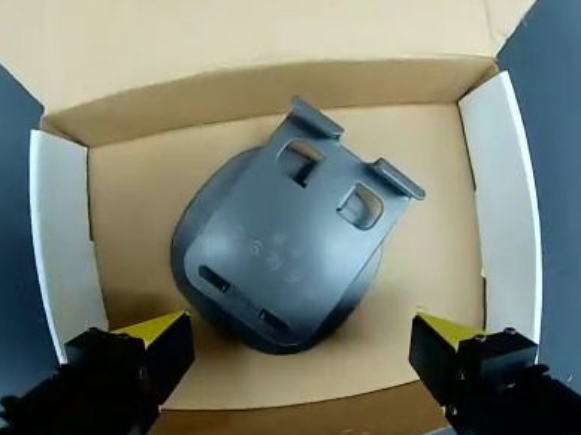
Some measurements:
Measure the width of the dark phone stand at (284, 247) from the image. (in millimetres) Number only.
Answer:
80
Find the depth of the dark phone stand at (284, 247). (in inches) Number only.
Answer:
4.3
